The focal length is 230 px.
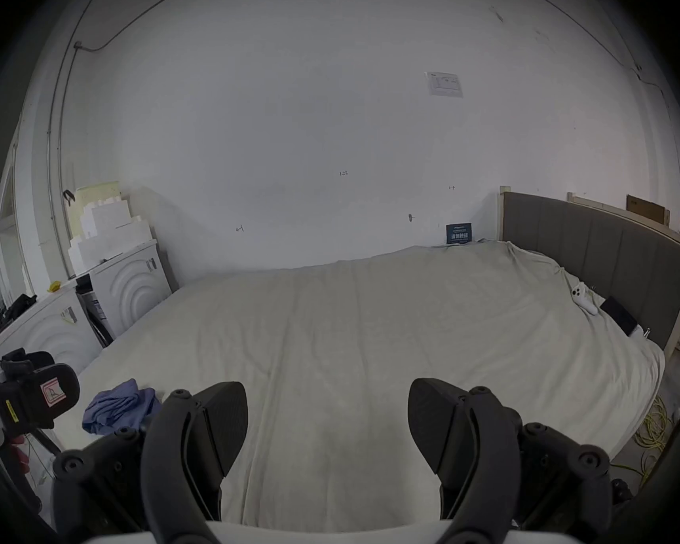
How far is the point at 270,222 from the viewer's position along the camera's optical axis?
48.49 inches

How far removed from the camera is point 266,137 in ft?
3.472

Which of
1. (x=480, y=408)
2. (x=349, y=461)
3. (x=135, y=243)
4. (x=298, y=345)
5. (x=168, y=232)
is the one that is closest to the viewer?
(x=480, y=408)

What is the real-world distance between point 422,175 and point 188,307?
137.8cm

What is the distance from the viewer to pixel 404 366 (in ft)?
1.514

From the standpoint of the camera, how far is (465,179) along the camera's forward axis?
1130 millimetres

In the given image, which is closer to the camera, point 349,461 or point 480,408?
point 480,408

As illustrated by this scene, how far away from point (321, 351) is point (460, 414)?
1.669 ft

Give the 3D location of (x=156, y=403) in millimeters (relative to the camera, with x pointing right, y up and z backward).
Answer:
(-445, -318, -362)

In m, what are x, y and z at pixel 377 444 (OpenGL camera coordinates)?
(0.066, -0.288, -0.302)

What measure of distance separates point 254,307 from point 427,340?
62.1 cm

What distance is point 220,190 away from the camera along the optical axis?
115.8cm

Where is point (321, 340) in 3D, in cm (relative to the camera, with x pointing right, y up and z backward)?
(-4.8, -18.4, -58.6)

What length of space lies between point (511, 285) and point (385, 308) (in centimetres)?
48.6

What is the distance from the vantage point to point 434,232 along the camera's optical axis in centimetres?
124.6

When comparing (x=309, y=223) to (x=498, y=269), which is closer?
(x=498, y=269)

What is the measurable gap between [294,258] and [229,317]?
24.14 inches

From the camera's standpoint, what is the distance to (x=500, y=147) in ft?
3.404

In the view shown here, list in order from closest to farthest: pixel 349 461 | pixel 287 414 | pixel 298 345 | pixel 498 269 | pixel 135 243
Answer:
pixel 349 461 < pixel 287 414 < pixel 298 345 < pixel 498 269 < pixel 135 243

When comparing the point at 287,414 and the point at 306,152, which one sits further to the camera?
the point at 306,152

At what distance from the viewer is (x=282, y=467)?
0.890ft

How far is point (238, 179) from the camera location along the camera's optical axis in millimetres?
1138

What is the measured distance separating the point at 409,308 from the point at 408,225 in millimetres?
701
